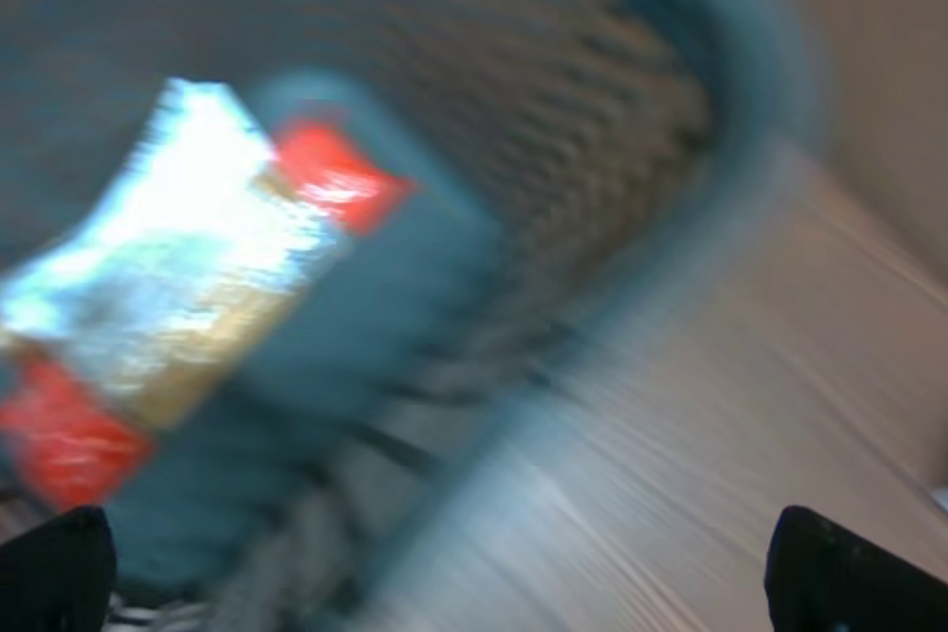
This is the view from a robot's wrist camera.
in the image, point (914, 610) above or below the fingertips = below
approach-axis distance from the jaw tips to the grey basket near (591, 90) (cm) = 26.0
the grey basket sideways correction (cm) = right 8.1
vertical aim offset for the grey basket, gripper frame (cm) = up 4.0
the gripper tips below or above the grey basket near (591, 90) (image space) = below
